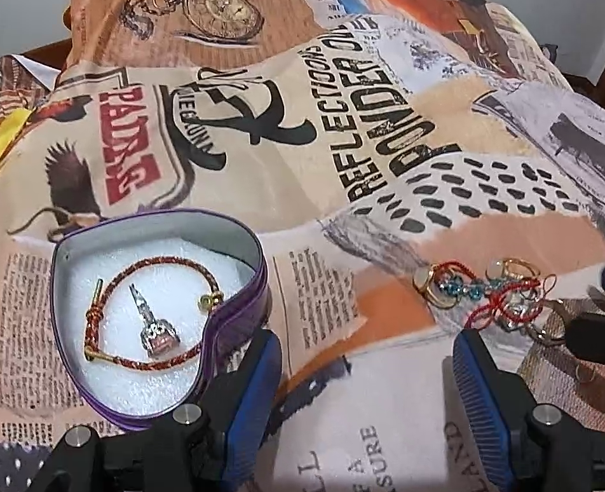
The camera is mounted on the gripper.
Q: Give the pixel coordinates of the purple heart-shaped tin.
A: (234, 321)
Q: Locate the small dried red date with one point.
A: I don't see a small dried red date.
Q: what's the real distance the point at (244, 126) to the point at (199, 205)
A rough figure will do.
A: Around 0.06 m
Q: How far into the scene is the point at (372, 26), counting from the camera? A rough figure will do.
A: Around 0.40 m
